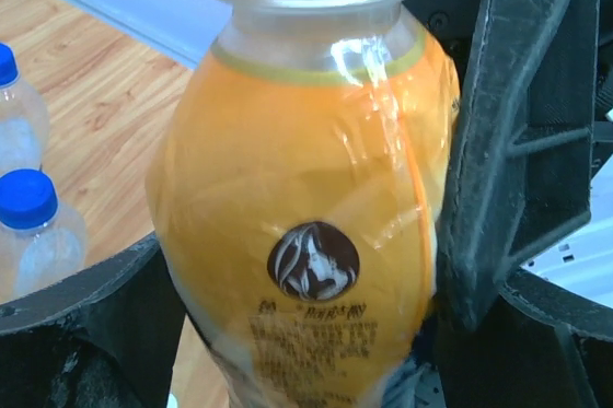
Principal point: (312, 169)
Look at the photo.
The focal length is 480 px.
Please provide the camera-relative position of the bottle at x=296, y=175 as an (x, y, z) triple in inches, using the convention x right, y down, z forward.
(-0.1, 0.0, 2.8)
